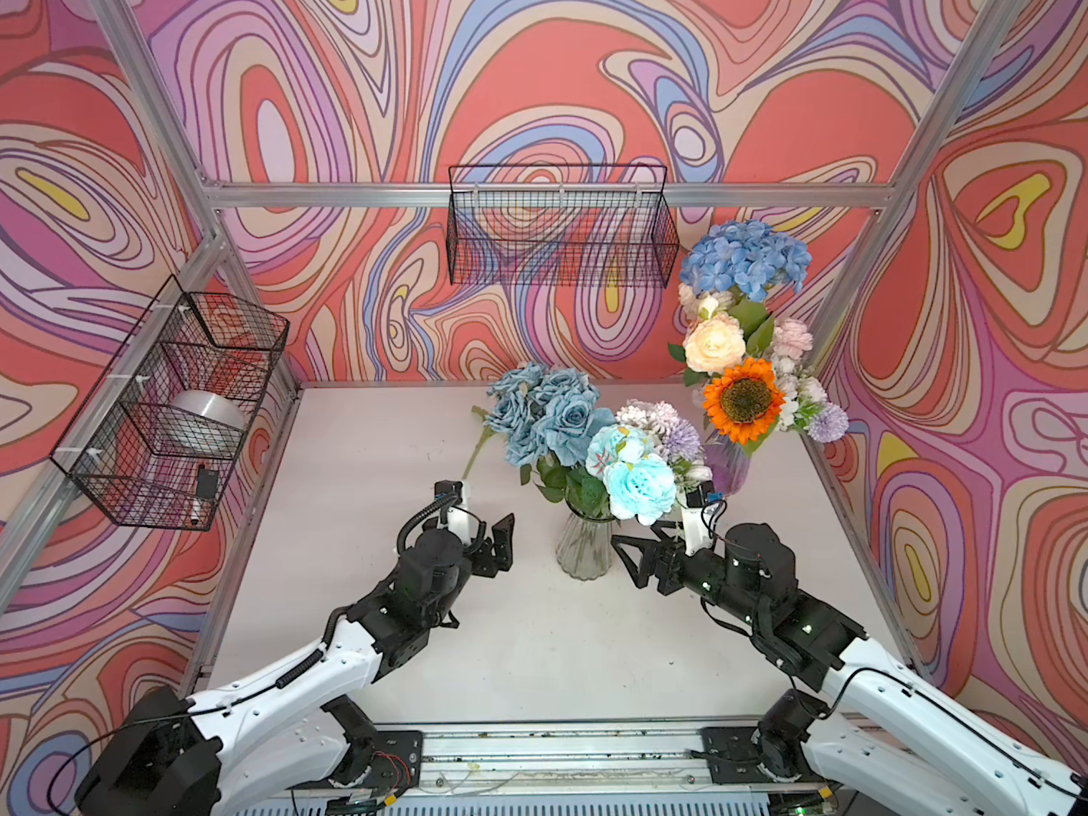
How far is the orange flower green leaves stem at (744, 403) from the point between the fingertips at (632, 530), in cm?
23.6
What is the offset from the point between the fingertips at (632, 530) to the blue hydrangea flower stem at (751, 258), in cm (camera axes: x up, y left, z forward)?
39.2, -16.8, -1.2
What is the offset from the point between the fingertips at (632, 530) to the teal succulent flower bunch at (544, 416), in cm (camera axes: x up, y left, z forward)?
16.3, 13.3, -9.5
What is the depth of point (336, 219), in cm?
98.0
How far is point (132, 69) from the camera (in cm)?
75.5
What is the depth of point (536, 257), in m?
1.046
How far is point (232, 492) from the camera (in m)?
1.024
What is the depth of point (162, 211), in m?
0.835
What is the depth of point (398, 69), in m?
0.809
